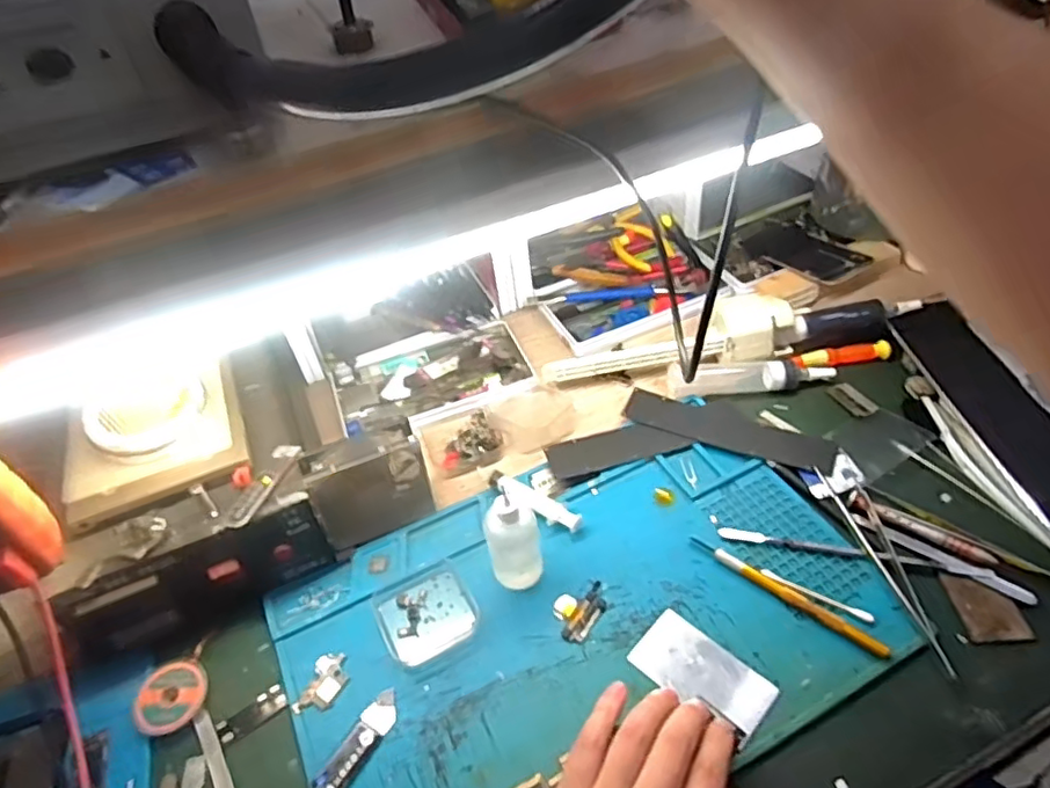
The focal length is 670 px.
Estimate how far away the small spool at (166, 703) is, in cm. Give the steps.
Opposite edges: (170, 662), (170, 734)
True size across the line of sight ≈ 4.6 cm
Size in the image = 734 - 662 = 72 px
Depth = focal length × true size / size in the image = 670 × 4.6 / 72 = 42.8 cm
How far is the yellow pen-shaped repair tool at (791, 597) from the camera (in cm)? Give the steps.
Opposite edges: (690, 537), (891, 655)
True size across the line of sight ≈ 15.5 cm
Size in the image = √((891 - 690)² + (655 - 537)²) = 233 px
Depth = focal length × true size / size in the image = 670 × 15.5 / 233 = 44.6 cm
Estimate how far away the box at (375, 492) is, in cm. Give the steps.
Opposite edges: (312, 508), (423, 457)
True size across the line of sight ≈ 8.8 cm
Size in the image = √((423 - 312)² + (508 - 457)²) = 122 px
Depth = focal length × true size / size in the image = 670 × 8.8 / 122 = 48.3 cm
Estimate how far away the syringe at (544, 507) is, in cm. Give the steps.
Opposite edges: (497, 479), (580, 528)
True size across the line of sight ≈ 7.3 cm
Size in the image = √((580 - 497)² + (528 - 479)²) = 96 px
Depth = focal length × true size / size in the image = 670 × 7.3 / 96 = 50.9 cm
